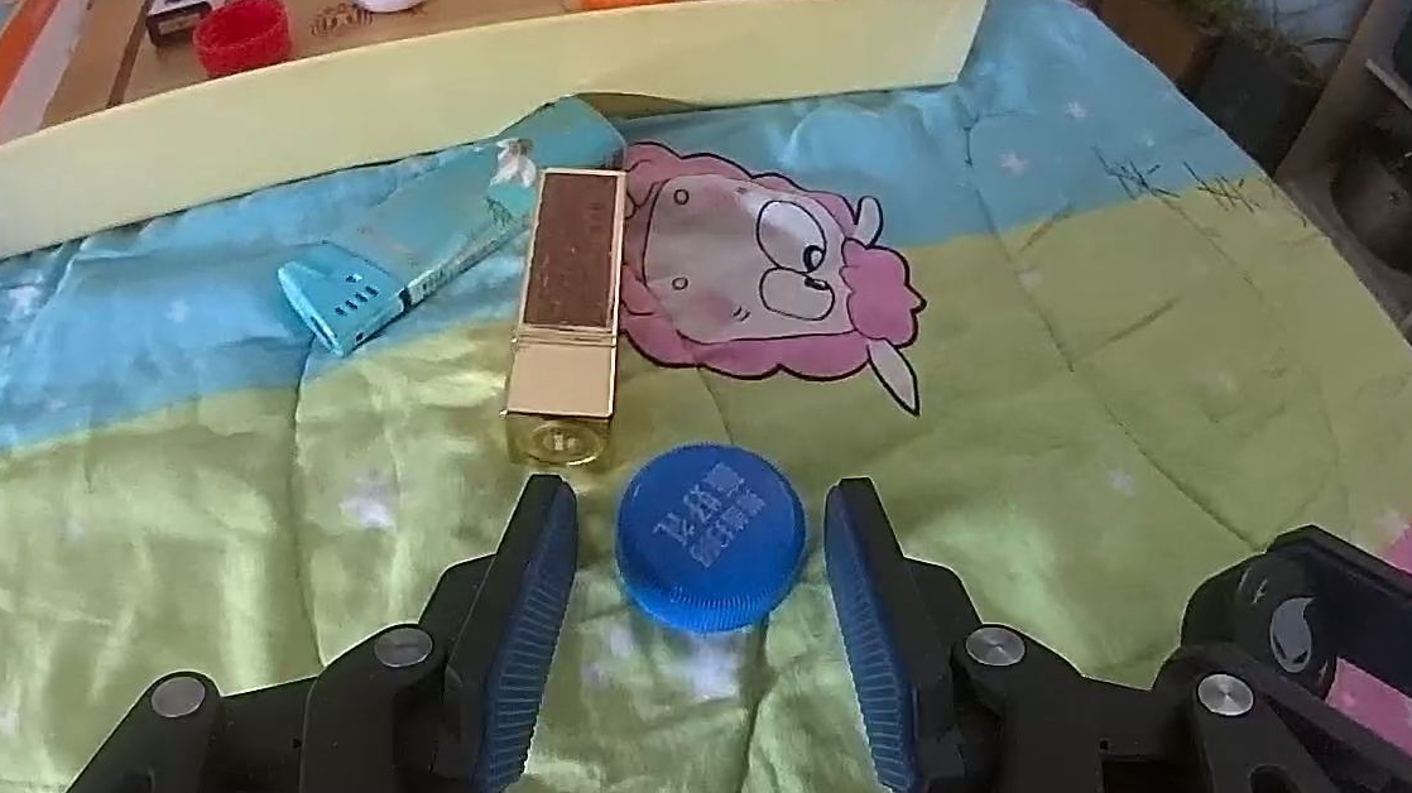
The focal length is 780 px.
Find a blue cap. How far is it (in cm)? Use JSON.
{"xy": [710, 527], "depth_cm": 11.6}
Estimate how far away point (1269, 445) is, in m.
0.153
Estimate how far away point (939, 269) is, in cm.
17.8
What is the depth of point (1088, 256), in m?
0.188
